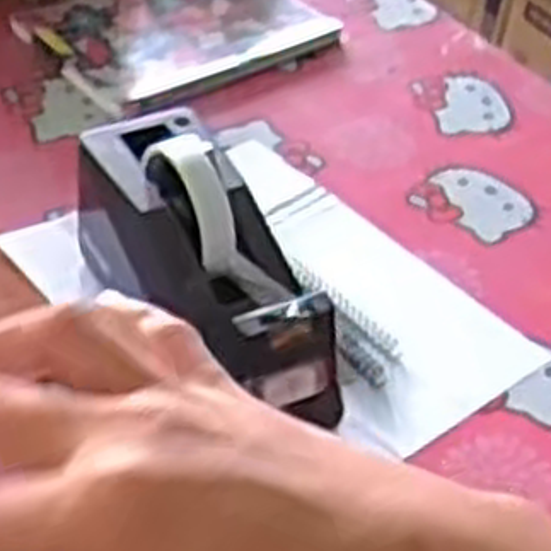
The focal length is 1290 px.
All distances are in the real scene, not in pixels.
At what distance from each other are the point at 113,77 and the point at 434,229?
272 mm

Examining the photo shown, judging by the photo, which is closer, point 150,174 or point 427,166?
point 150,174

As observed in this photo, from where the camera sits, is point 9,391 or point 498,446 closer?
point 9,391

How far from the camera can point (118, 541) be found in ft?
0.91

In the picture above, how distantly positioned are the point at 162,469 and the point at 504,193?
2.167ft

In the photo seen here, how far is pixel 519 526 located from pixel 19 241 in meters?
0.57

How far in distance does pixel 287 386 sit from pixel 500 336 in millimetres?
171

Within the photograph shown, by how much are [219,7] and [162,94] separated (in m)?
0.13

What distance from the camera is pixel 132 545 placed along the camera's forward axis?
0.28m

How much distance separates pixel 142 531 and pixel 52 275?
0.54 metres

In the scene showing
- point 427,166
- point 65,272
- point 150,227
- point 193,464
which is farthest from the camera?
point 427,166

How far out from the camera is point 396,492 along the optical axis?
11.43 inches

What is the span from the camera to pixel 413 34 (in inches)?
41.81

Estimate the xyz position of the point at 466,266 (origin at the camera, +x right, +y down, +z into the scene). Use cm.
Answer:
(12.5, -0.6, 84.2)

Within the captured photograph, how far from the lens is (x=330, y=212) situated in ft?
2.86

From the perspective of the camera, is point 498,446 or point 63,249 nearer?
point 498,446

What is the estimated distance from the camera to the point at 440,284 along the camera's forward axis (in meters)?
0.82

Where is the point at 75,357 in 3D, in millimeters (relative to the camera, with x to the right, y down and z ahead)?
(-48, 20, 316)

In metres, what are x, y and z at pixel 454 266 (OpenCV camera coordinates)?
(0.117, -0.006, 0.842)

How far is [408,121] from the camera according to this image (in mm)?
963

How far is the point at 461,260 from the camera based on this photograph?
84.6 centimetres

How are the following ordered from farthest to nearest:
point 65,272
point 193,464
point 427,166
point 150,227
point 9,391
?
point 427,166 → point 65,272 → point 150,227 → point 9,391 → point 193,464

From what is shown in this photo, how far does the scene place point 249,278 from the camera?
0.68m
